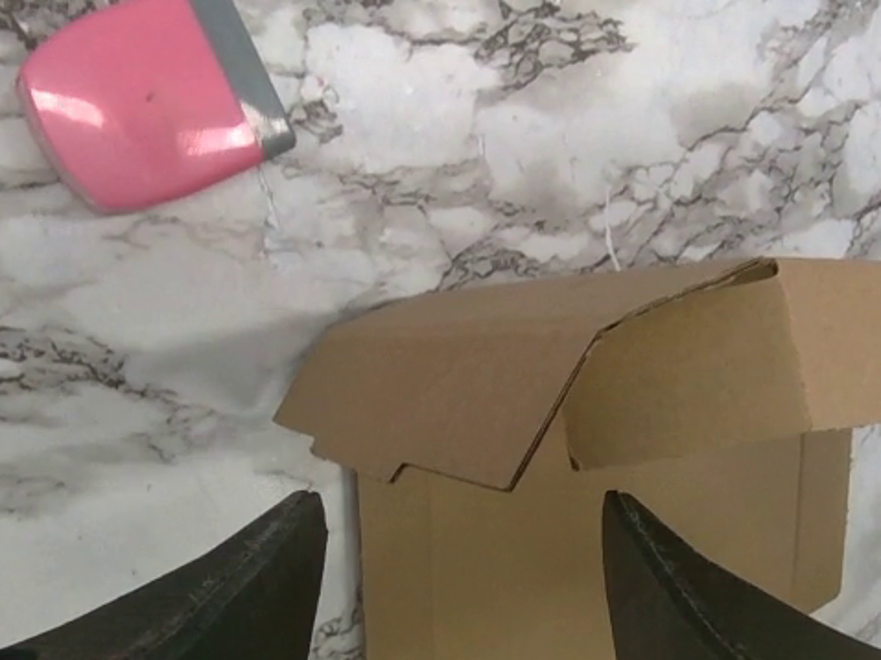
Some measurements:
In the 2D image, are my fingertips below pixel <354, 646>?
No.
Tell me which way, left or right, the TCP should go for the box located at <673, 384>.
In this image, the box located at <673, 384> sits on the gripper's right.
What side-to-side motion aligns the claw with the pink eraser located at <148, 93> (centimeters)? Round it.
Compared with the fingertips, the pink eraser located at <148, 93> sits off to the side by 7 cm to the left.
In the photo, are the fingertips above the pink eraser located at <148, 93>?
No.
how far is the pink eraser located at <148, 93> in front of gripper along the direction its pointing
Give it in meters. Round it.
The along-axis distance from the fingertips to the pink eraser located at <148, 93> works out to 0.09 m.
